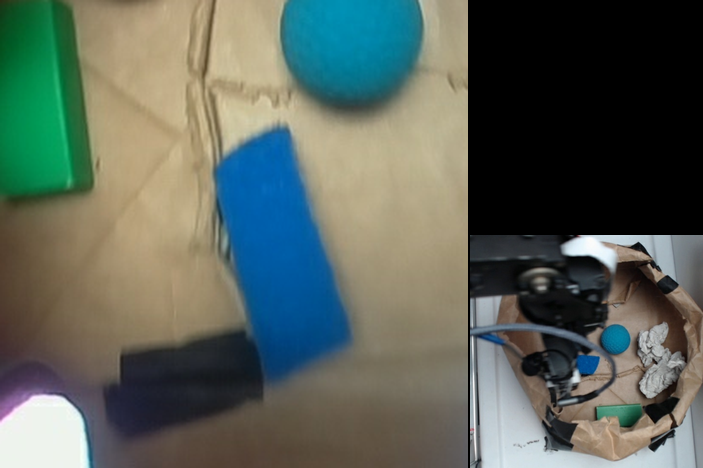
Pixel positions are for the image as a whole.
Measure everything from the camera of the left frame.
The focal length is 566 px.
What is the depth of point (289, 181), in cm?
16.5
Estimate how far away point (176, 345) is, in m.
0.188
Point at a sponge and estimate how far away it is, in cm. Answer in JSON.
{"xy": [282, 252], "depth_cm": 16.3}
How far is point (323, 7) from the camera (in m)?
0.154
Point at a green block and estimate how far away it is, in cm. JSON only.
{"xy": [31, 94], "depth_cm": 18.1}
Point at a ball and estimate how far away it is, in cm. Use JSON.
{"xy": [349, 31], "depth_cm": 15.3}
